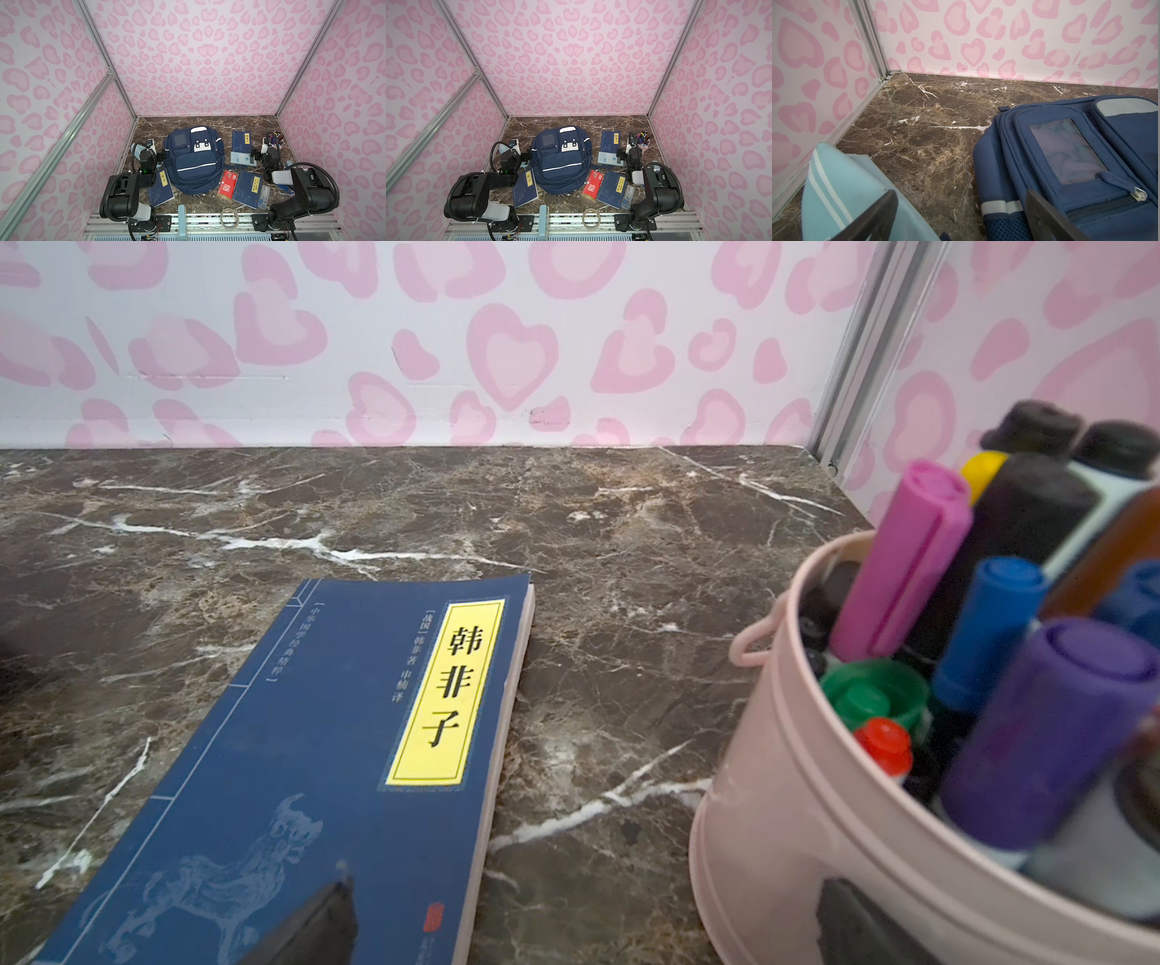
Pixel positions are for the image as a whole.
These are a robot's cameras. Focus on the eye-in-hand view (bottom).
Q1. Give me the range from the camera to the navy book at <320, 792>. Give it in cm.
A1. 18.1 cm

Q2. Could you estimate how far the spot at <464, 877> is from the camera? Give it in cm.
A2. 15.4 cm

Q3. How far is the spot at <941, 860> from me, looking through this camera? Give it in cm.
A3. 7.8 cm

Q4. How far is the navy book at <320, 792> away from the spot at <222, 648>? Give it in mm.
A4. 111 mm

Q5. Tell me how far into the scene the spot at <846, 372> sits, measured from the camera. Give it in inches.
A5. 16.2 in

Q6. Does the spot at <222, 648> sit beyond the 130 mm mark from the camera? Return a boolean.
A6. True

